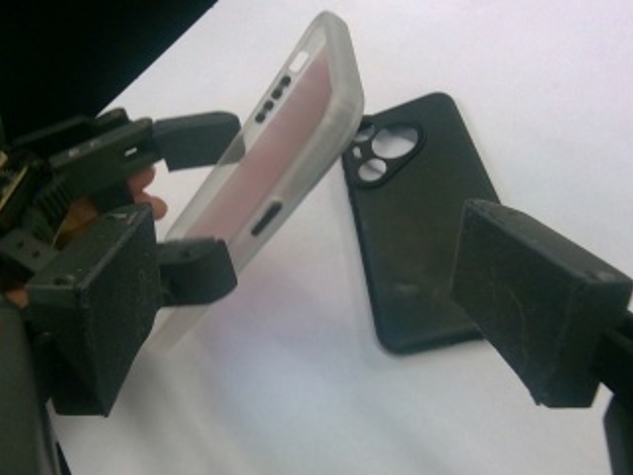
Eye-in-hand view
nearer item, the point at (80, 161) vs the point at (287, 380): The point at (80, 161).
measured depth of the point at (113, 204): 20 cm.
the point at (511, 141) camera distance: 26 cm.
the point at (86, 163) distance from viewpoint: 18 cm.
3D distance between the point at (80, 161) and the point at (218, 36): 34 cm.
the point at (218, 36) range from camera: 46 cm.
the point at (113, 204) to the point at (200, 36) straight line: 35 cm.
the point at (200, 36) camera depth: 47 cm.
